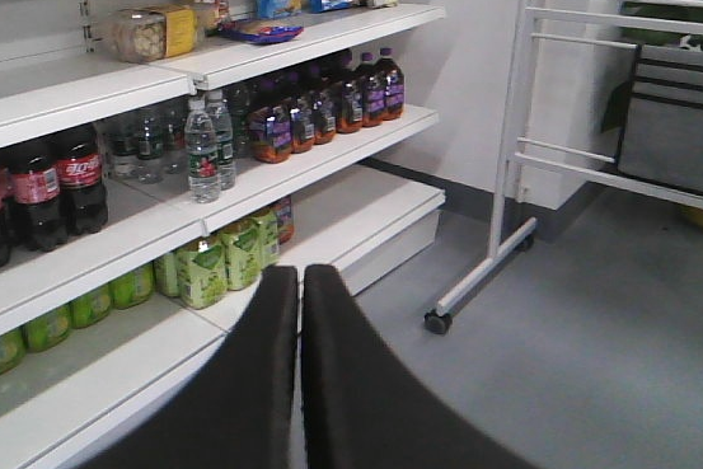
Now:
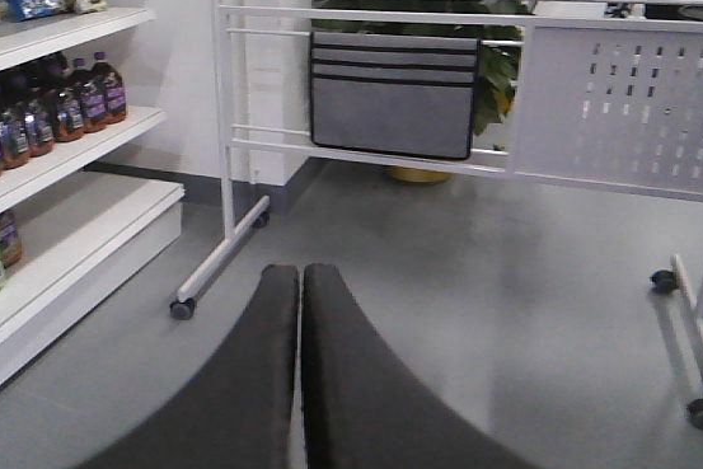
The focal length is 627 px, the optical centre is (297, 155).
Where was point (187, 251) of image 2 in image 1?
[440, 260]
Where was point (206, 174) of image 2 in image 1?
[465, 183]
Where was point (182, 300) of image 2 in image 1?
[440, 314]
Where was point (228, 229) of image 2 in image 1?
[492, 248]
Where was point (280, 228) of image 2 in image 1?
[544, 255]
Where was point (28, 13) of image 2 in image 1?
[325, 5]
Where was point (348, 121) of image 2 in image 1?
[669, 152]
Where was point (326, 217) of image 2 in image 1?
[601, 253]
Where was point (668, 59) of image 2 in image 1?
out of view
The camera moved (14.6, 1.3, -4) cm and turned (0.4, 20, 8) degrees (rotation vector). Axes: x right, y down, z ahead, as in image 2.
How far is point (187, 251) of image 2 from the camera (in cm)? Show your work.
Same point in image 1: (440, 260)
Lens distortion: small
Corrected for the turn = (440, 260) rotated by (-0.4, -20, -8) degrees = (232, 257)
Disparity in x = 232 - 187 = 45 px
Pixels from centre = 232 - 297 = -65 px
Depth = (focal length * move right - pixels from centre * move ahead) / disparity = (627 * 14.6 - (-65) * (-4)) / 45 = (9154.2 - 260) / 45 = 8894.2 / 45 = 197.6 cm
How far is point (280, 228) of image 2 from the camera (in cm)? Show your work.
Same point in image 1: (544, 255)
Lens distortion: small
Corrected for the turn = (544, 255) rotated by (-0.4, -20, -8) degrees = (325, 234)
Disparity in x = 325 - 280 = 45 px
Pixels from centre = 325 - 297 = 28 px
Depth = (focal length * move right - pixels from centre * move ahead) / disparity = (627 * 14.6 - 28 * (-4)) / 45 = (9154.2 - (-112)) / 45 = 9266.2 / 45 = 205.9 cm
